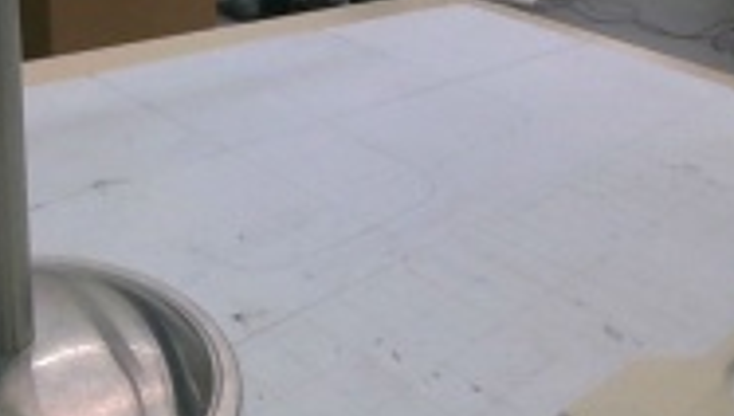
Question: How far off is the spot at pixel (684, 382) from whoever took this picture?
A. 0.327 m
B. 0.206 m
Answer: A. 0.327 m

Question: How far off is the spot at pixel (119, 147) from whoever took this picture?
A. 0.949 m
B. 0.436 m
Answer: B. 0.436 m

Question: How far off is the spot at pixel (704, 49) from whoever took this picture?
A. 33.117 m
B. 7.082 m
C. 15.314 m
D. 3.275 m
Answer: D. 3.275 m

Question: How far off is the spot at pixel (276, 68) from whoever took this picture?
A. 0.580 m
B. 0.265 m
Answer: A. 0.580 m

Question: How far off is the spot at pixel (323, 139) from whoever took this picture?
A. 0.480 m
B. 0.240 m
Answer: A. 0.480 m

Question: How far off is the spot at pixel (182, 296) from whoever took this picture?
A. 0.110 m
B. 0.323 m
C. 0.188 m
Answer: B. 0.323 m

